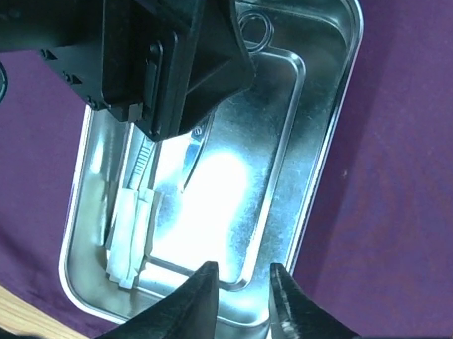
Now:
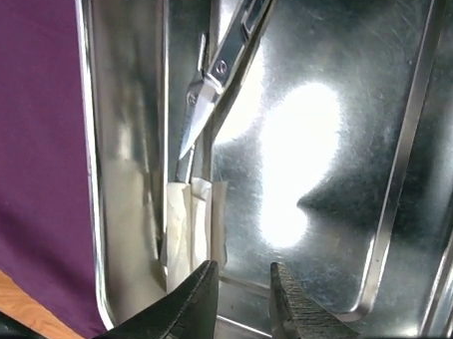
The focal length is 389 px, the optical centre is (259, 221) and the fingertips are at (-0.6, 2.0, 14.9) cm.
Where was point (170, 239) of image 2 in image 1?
[117, 229]
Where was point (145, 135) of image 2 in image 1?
[110, 155]
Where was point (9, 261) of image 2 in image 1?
out of view
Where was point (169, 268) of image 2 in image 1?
[111, 251]
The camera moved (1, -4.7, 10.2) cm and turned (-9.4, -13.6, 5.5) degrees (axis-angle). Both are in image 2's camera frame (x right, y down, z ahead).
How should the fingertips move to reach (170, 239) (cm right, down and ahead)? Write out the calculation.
Same point in image 1: (117, 229)
Lens distortion: small
Without the rotation = (117, 229) rotated by (9.4, 13.6, -5.5) degrees = (213, 175)
Disparity in y = 175 - 239 = -64 px
Pixels from centre = 175 - 221 = -46 px
Depth = (focal length * move down - pixels from centre * move ahead) / disparity = (389 * (-4.7) - (-46) * 10.2) / (-64) = (-1828.3 - (-469.2)) / (-64) = -1359.1 / (-64) = 21.2 cm
Right of the camera = (x - centre x) * depth / focal length = (170 - 259) * 21.2 / 389 = -4.9 cm
Down from the camera = (y - centre y) * depth / focal length = (239 - 221) * 21.2 / 389 = 1.0 cm
Offset = (right, down, depth) - fingertips = (-4.9, 1.0, 21.2) - (-0.6, 2.0, 14.9) = (-4.3, -1.0, 6.3) cm
Is that point where the fingertips would close? no
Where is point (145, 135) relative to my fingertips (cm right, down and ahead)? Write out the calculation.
Same point in image 1: (110, 155)
Lens distortion: small
Without the rotation = (110, 155) rotated by (9.4, 13.6, -5.5) degrees = (197, 103)
Disparity in x = 197 - 145 = 52 px
Pixels from centre = 197 - 259 = -62 px
Depth = (focal length * move right - pixels from centre * move ahead) / disparity = (389 * 1 - (-62) * 10.2) / 52 = (389 - (-632.4)) / 52 = 1021.4 / 52 = 19.6 cm
Right of the camera = (x - centre x) * depth / focal length = (145 - 259) * 19.6 / 389 = -5.7 cm
Down from the camera = (y - centre y) * depth / focal length = (135 - 221) * 19.6 / 389 = -4.3 cm
Offset = (right, down, depth) - fingertips = (-5.7, -4.3, 19.6) - (-0.6, 2.0, 14.9) = (-5.1, -6.3, 4.7) cm
Is that point where the fingertips would close? no
